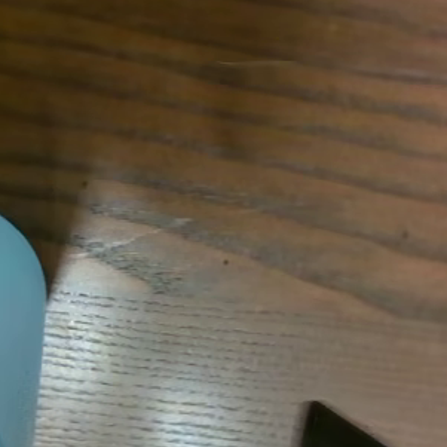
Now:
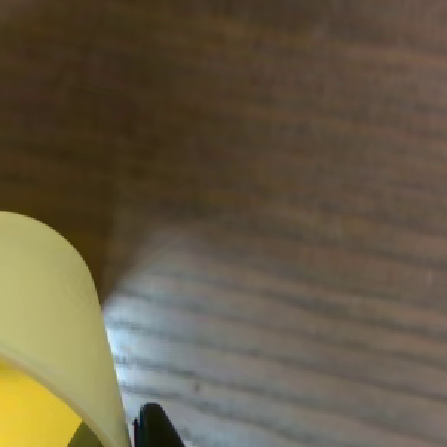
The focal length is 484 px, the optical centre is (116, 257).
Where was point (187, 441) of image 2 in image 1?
[76, 248]
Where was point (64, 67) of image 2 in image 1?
out of view
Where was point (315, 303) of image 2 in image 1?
[206, 70]
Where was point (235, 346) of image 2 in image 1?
[122, 130]
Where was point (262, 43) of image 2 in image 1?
out of view
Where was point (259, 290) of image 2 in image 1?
[141, 57]
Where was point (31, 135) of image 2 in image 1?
out of view
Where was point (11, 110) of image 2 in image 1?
out of view
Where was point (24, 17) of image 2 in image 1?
out of view
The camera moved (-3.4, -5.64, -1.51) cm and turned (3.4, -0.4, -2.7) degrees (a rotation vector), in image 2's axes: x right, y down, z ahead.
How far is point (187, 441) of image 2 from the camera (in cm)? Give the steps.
Same point in image 1: (76, 248)
Lens distortion: small
Without the rotation = (76, 248) rotated by (-3.4, 0.4, 2.7) degrees = (79, 275)
Parallax in y = 275 - 441 = -166 px
Pixels from centre = 275 - 257 = 18 px
Depth = (focal length * move down - pixels from centre * move ahead) / parallax = (484 * (-5.64) - 18 * (-1.51)) / (-166) = (-2729.76 - (-27.18)) / (-166) = -2702.58 / (-166) = 16.3 cm
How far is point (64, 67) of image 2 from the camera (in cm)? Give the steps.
Same point in image 1: out of view, so can't triangulate
Estimated depth ~ 13.5 cm
